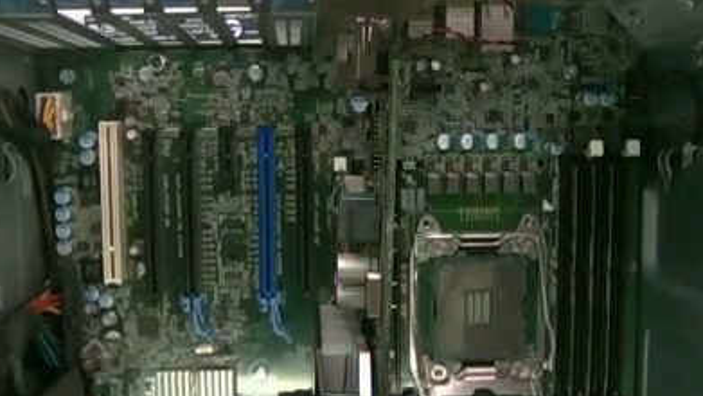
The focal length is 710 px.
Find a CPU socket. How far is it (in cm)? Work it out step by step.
Pixel: (479, 297)
Endpoints: (476, 232), (479, 390)
Apparent size = sqrt((479 - 476)**2 + (390 - 232)**2) = 158 px
Real size ~ 8.7 cm
Distance from the camera = focal length * real size / apparent size = 710 * 8.7 / 158 = 39.1 cm
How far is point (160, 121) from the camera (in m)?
0.38
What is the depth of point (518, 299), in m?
0.39
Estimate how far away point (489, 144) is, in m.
0.38
